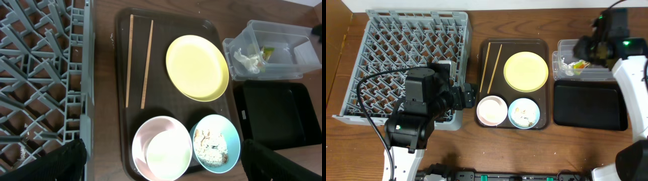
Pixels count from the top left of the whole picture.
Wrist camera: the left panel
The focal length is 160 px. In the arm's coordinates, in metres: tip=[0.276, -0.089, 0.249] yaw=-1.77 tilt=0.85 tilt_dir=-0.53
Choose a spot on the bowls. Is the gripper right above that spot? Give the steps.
Bowls: at (143, 138)
Where the gripper would land: (116, 147)
Error right in the picture ≈ 0.046 m
Error up in the picture ≈ 0.016 m
Picture right, in the arm's axes = (cos(yaw), sin(yaw)) = (cos(-1.77), sin(-1.77)) = (-0.198, -0.980)
Picture up, in the arm's axes = (-sin(yaw), cos(yaw)) = (0.980, -0.198)
Move = error right × picture right + error up × picture up = 0.046 × (-0.198, -0.980) + 0.016 × (0.980, -0.198) = (0.007, -0.048) m
Target = tip + move = (0.276, -0.089) + (0.007, -0.048) = (0.283, -0.137) m
Length of the move = √(0.007² + (-0.048)²) = 0.049 m
Lined up (within 0.02 m)? 0.049 ≥ 0.02, so no
